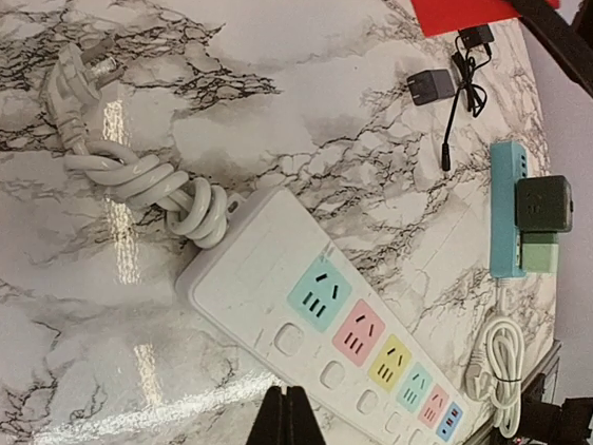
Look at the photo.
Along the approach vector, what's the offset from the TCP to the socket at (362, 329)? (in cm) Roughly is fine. 10 centimeters.
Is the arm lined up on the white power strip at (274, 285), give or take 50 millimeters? Yes.
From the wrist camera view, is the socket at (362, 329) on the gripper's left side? No.
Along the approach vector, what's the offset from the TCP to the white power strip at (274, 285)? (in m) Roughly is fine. 0.09 meters.
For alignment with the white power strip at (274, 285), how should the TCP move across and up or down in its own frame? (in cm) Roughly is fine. Left: 1 centimeter; down: 2 centimeters.
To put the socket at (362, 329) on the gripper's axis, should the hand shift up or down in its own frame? You'd move down.
